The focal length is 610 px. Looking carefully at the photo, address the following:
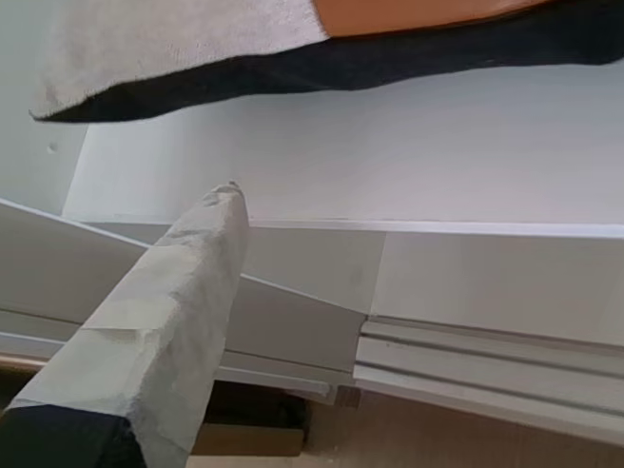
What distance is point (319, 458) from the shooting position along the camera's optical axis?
3.331 ft

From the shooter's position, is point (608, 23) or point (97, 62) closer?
point (608, 23)

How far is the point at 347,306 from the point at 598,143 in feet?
1.912

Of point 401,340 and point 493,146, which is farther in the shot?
point 401,340

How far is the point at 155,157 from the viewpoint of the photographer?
49.1 cm

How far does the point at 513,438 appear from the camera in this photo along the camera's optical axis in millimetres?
779

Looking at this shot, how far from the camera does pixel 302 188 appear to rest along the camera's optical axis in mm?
365

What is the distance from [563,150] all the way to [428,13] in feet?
0.270

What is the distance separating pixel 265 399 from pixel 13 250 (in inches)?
21.03

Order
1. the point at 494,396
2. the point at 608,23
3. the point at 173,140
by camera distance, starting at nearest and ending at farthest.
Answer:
the point at 608,23, the point at 173,140, the point at 494,396

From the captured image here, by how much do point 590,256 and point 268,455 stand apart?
0.619 meters

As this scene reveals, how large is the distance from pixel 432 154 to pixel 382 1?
0.273 feet

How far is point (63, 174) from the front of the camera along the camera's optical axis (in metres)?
0.549

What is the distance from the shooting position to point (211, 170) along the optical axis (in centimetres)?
43.6

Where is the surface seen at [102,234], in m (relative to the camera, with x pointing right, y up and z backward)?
(-0.194, -0.001, -0.615)

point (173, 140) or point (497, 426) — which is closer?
point (173, 140)

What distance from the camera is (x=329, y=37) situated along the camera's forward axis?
272 millimetres

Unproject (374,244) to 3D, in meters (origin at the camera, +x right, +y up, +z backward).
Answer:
(0.086, -0.015, -0.826)

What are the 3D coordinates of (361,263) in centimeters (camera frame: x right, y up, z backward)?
(6.8, -3.9, -80.9)

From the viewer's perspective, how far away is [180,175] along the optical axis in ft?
1.516

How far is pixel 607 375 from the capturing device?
614 mm

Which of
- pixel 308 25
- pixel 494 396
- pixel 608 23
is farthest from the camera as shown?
pixel 494 396

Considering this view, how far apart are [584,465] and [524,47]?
644 millimetres
